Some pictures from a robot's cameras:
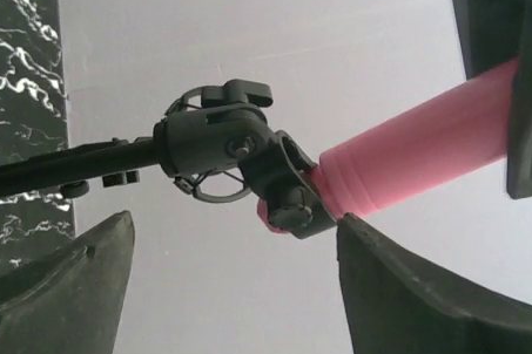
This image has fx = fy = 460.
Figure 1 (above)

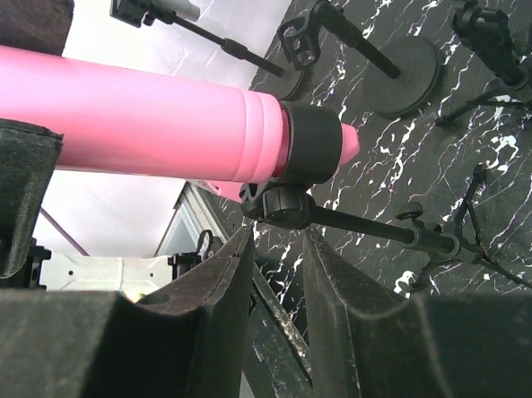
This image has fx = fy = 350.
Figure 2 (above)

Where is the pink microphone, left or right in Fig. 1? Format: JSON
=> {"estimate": "right"}
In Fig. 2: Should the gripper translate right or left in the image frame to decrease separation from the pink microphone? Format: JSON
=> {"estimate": "left"}
